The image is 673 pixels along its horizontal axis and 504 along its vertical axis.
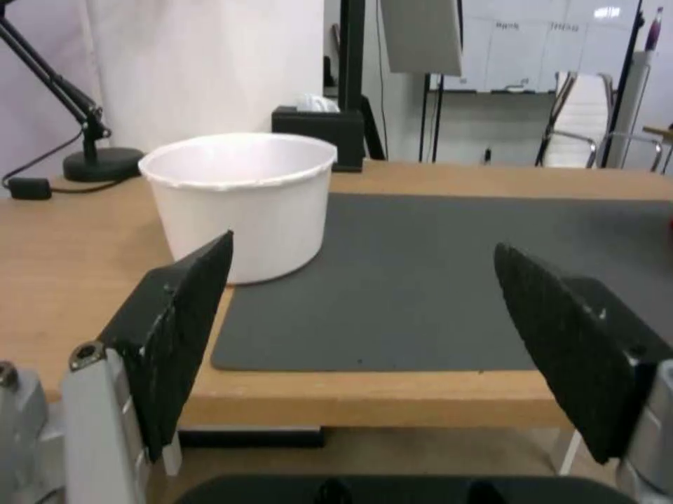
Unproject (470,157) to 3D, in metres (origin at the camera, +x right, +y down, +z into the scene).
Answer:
(1.237, -0.657, 3.128)

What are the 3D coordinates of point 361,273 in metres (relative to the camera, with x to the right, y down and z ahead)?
(0.029, 0.018, 0.398)

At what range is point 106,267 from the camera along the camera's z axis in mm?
396

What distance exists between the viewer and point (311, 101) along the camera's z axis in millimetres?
778

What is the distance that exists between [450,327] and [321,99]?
58.4 centimetres

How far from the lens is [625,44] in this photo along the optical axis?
2.729 m

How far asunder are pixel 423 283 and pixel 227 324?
0.213 meters

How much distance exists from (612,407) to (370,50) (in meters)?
3.041

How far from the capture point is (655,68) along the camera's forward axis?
2.702 m

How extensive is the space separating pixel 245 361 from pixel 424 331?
16.1 cm

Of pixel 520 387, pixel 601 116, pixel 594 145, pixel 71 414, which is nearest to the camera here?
pixel 71 414

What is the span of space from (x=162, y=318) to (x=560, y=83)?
9.399ft

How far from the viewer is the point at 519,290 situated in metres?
0.110

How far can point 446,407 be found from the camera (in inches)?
10.13

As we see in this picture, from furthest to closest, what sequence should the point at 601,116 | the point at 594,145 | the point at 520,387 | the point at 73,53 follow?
the point at 601,116 > the point at 594,145 > the point at 73,53 > the point at 520,387

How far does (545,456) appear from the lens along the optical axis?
121.8 cm

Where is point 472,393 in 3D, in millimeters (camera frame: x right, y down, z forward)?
(104, 80, 258)

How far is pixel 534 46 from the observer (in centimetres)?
270.2

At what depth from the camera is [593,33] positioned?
2693mm

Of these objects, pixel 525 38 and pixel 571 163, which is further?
pixel 525 38

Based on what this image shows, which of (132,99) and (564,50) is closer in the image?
(132,99)

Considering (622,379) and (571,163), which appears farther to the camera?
(571,163)

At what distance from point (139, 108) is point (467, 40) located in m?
2.586
